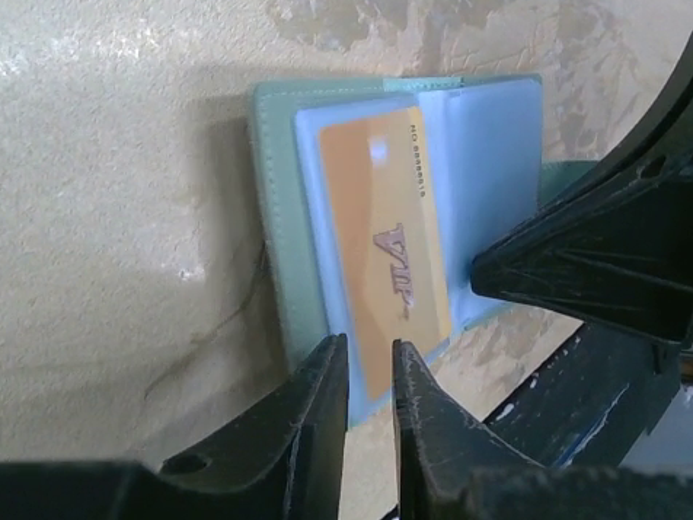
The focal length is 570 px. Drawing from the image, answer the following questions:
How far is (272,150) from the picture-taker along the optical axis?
14.8 centimetres

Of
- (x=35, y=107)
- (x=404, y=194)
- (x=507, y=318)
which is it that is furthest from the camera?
(x=507, y=318)

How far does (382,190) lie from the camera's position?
17.7 cm

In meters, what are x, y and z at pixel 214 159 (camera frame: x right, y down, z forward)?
(-0.035, -0.027, 0.158)

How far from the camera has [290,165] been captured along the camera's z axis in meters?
0.152

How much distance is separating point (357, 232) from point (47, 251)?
8.0 centimetres

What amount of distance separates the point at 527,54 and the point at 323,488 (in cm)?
21.6

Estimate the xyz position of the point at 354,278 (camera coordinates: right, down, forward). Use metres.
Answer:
(0.003, 0.006, 0.171)

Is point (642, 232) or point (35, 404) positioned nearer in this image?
point (35, 404)

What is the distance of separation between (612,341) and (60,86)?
1.041 feet

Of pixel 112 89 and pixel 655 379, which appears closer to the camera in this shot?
pixel 112 89

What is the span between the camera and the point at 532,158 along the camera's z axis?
0.231 meters

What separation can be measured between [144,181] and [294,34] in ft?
0.205

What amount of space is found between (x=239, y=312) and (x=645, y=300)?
0.133 m

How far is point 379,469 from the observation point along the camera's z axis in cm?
21.6

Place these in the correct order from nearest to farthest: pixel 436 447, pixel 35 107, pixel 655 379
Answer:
1. pixel 436 447
2. pixel 35 107
3. pixel 655 379

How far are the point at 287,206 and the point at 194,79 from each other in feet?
0.133

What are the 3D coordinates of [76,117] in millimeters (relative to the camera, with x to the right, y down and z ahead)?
(-61, -33, 134)

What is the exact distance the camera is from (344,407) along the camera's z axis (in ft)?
0.445

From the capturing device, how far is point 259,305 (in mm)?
172

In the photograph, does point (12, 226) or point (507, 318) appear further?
point (507, 318)

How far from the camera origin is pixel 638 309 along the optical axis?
18.6cm

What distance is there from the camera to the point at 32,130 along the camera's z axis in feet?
0.424
